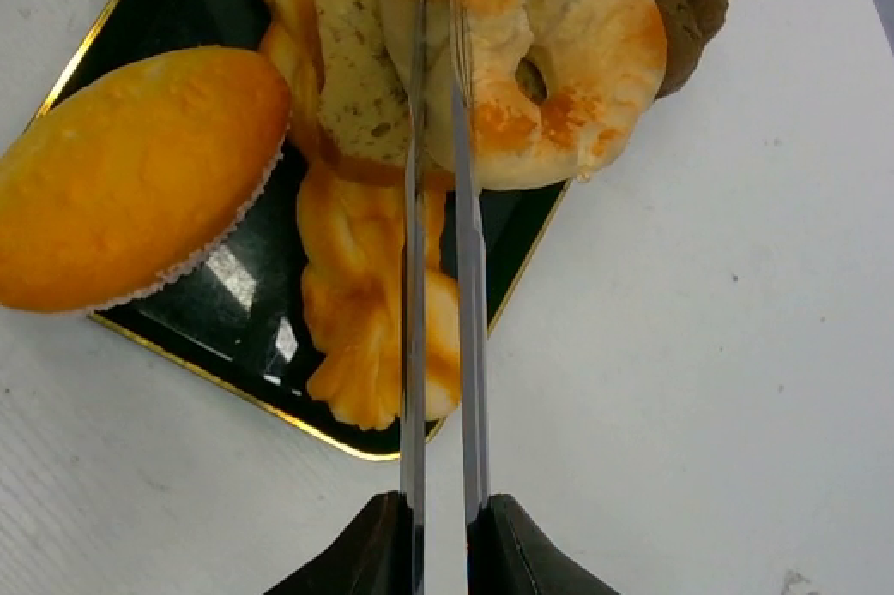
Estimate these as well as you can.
Looking down the gripper's axis, the fingertips are behind the dark green tan-rimmed tray at x=227, y=321 by 11.2 centimetres.
In the photo, the round bun at x=120, y=187 is found to the left of the gripper.
The lateral correction needed for the dark green tan-rimmed tray at x=227, y=321 is to the left.
